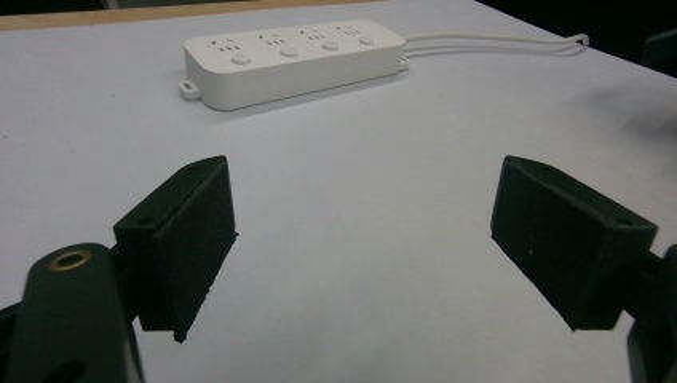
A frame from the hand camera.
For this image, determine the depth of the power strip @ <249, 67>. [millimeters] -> around 257 millimeters
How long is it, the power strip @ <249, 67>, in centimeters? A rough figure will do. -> around 20 centimeters
